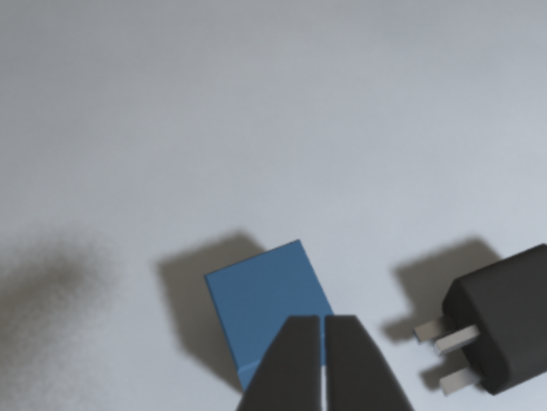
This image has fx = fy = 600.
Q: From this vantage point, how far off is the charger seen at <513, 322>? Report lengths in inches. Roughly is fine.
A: 9 in
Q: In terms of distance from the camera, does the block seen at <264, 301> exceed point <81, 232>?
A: No
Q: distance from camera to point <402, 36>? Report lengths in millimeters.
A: 349 mm
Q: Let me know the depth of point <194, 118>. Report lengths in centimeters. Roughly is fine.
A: 32 cm
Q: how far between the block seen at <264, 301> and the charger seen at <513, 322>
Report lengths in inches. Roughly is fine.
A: 4 in
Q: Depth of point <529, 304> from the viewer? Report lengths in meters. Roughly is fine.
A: 0.22 m
